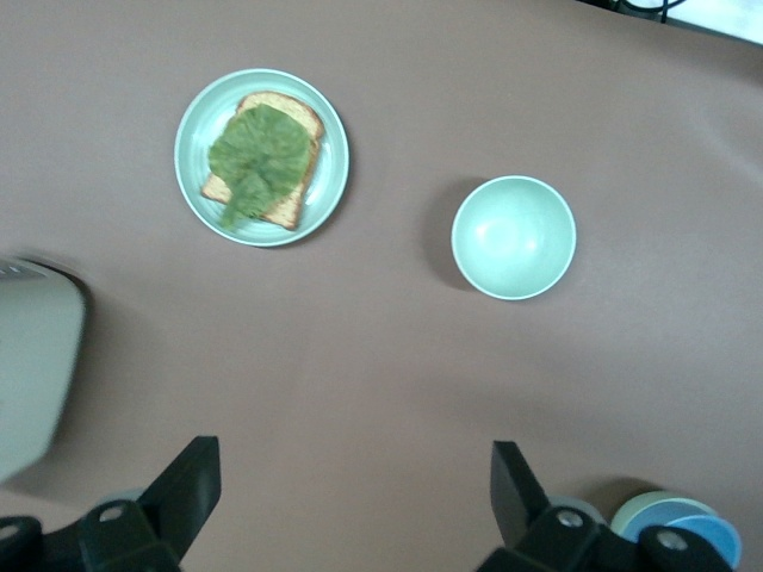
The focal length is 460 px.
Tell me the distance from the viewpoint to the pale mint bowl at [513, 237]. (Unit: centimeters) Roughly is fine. 55cm.
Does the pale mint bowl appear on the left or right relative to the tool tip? Right.
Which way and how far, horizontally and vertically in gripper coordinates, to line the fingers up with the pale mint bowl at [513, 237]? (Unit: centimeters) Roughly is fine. 16cm to the right and 9cm up.
